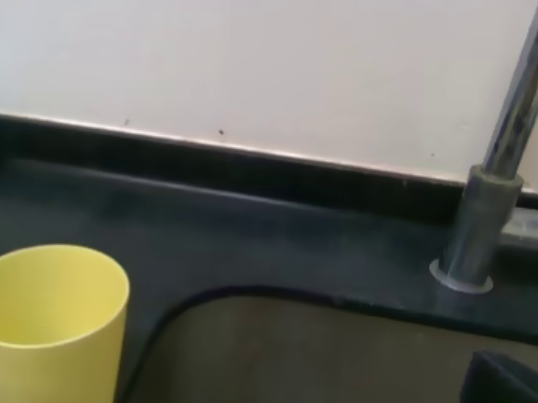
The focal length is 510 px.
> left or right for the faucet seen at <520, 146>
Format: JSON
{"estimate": "right"}
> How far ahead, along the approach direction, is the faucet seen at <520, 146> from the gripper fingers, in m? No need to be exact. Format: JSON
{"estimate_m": 0.26}
